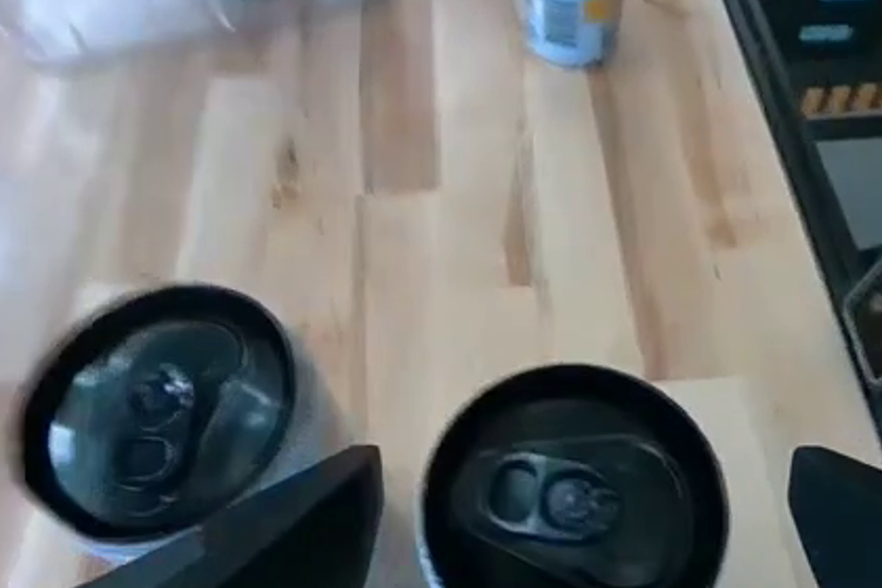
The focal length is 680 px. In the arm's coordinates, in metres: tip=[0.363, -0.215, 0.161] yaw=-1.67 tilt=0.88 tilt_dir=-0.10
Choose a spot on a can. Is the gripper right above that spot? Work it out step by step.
Can: pixel (582, 17)
Where the gripper would land: (591, 503)
Error right in the image ≈ 0.016 m
Error up in the image ≈ 0.308 m
Image right, in the arm's axes = (cos(yaw), sin(yaw)) = (cos(-1.67), sin(-1.67)) = (-0.099, -0.995)
Image up, in the arm's axes = (-sin(yaw), cos(yaw)) = (0.995, -0.099)
Move = error right × image right + error up × image up = 0.016 × (-0.099, -0.995) + 0.308 × (0.995, -0.099) = (0.305, -0.046) m
New position = tip + move = (0.363, -0.215) + (0.305, -0.046) = (0.668, -0.261) m
Length of the move = √(0.305² + (-0.046)²) = 0.308 m
Lined up (within 0.02 m)? 0.308 ≥ 0.02, so no
